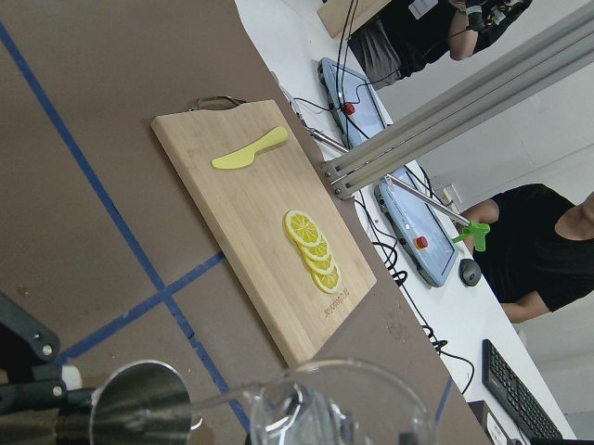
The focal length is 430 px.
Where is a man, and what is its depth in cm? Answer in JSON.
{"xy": [536, 260], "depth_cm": 157.8}
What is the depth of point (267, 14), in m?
1.029
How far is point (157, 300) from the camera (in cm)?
41.0
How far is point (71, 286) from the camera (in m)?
0.359
